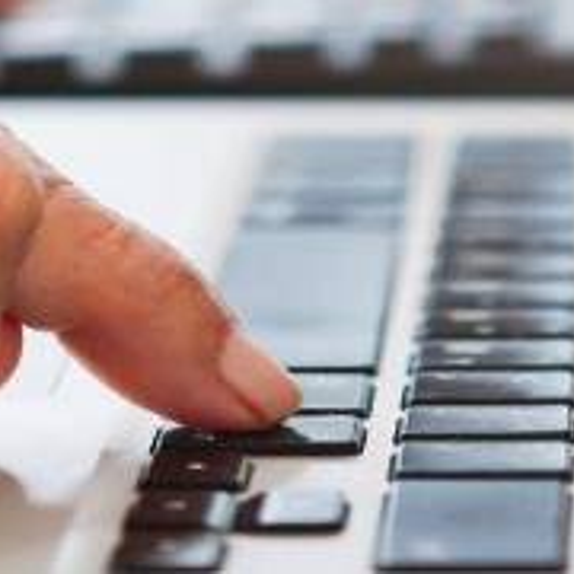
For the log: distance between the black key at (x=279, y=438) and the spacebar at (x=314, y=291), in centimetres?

5.9

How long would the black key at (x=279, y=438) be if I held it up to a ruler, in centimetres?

1.7

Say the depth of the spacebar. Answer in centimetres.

47.3

